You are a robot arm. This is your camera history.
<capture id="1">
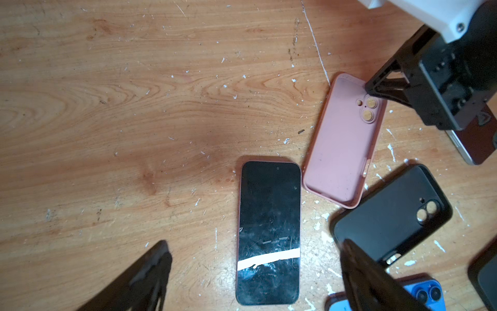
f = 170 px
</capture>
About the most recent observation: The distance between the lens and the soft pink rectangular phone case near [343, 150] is 22.5 cm.
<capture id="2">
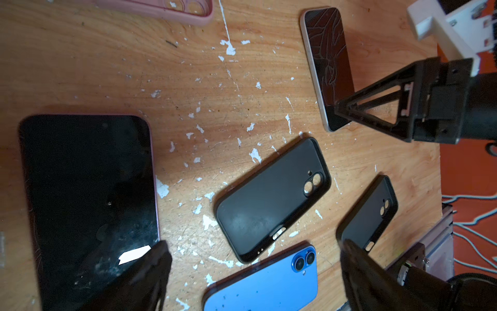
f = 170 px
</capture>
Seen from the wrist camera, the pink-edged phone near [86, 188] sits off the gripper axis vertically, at 1.0 cm up.
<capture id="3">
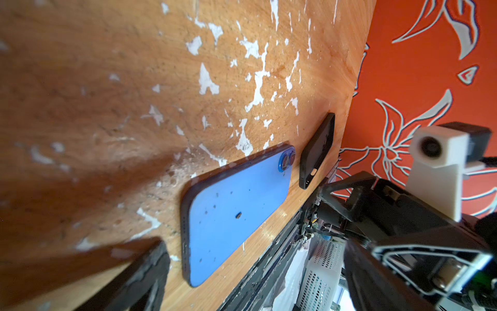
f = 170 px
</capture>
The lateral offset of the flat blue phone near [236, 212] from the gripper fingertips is 1.1 cm to the left.
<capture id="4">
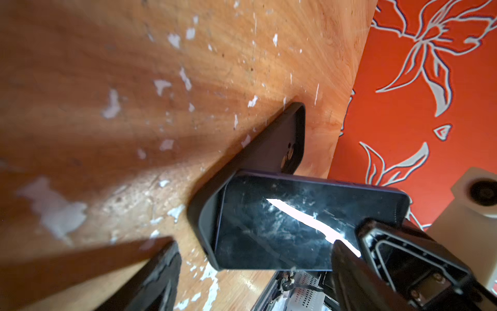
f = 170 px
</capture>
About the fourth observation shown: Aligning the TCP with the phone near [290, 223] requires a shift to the right.
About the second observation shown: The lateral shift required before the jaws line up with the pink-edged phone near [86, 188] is 11.5 cm to the left.
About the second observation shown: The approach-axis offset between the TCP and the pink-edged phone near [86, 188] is 3.8 cm.
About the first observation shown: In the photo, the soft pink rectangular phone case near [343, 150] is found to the right of the gripper.
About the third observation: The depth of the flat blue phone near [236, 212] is 13.4 cm.
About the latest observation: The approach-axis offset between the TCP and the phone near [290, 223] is 2.8 cm.
